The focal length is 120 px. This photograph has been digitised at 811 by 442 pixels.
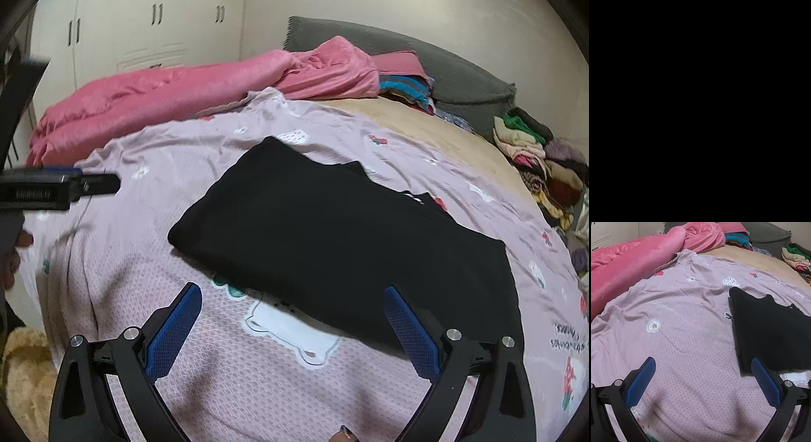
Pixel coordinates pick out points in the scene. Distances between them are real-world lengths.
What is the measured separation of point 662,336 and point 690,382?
0.354 ft

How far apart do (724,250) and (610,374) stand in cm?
120.6

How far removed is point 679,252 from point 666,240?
0.102m

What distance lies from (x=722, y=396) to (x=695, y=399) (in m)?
0.041

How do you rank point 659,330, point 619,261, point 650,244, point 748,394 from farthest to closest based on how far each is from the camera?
point 650,244 > point 619,261 > point 659,330 > point 748,394

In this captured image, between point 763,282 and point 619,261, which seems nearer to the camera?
point 619,261

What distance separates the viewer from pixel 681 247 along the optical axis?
1.993ft

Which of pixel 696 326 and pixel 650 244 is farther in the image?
pixel 650 244

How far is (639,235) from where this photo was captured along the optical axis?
5.353 feet

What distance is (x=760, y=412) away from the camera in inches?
5.41

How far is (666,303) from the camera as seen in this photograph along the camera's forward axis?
283mm

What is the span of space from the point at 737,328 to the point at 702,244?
813 millimetres

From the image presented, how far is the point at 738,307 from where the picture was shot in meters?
0.258

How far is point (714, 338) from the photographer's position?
0.235 m

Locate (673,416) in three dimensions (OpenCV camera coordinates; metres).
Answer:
(-0.037, 0.113, 0.125)

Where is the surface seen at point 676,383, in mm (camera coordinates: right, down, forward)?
(-37, 80, 167)

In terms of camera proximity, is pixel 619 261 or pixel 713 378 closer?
pixel 713 378

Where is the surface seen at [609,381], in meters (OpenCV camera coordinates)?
(-0.160, 0.089, 0.149)

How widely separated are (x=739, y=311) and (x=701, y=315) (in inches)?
3.45

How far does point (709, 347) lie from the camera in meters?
0.220

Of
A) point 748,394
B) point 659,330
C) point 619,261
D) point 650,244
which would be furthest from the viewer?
point 650,244

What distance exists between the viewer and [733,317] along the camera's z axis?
278 millimetres

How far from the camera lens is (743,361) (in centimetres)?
19.3
